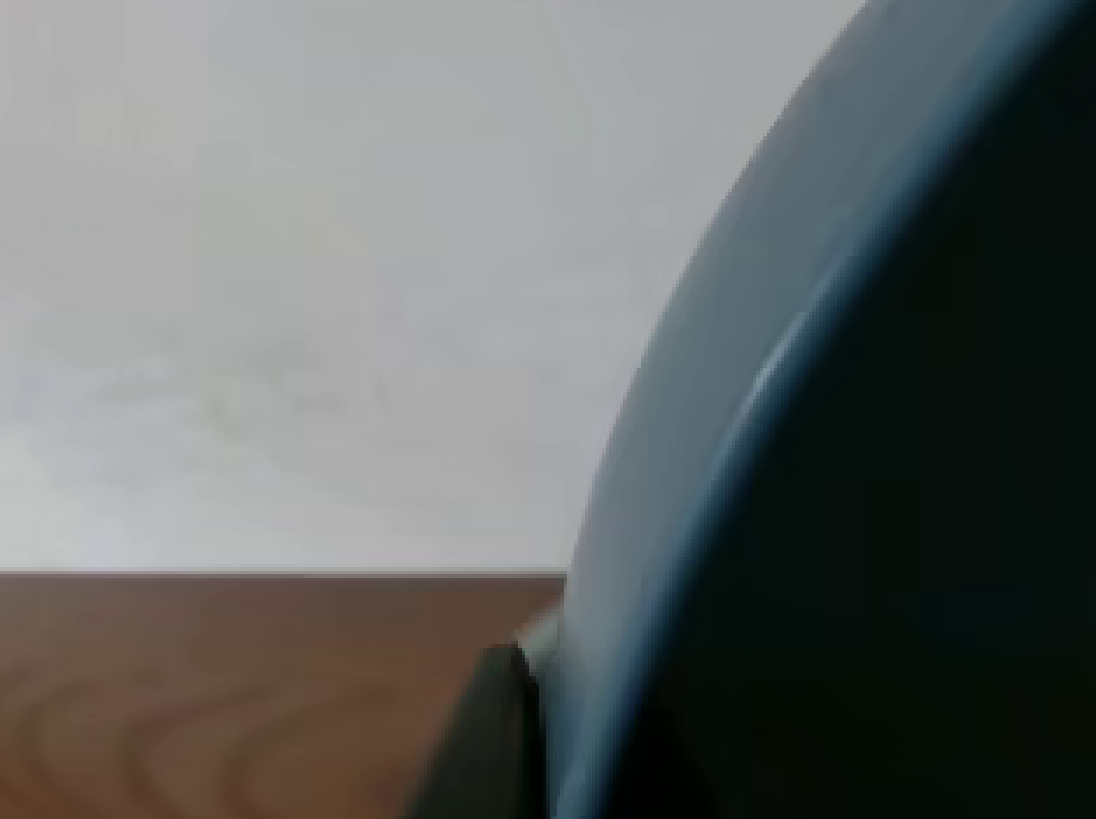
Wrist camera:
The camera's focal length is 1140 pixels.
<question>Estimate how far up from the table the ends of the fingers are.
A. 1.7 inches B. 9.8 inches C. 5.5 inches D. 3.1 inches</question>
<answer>B. 9.8 inches</answer>
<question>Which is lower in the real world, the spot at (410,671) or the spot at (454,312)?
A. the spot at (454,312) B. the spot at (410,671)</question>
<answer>B. the spot at (410,671)</answer>
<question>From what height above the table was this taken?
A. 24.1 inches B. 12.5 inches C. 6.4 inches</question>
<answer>B. 12.5 inches</answer>
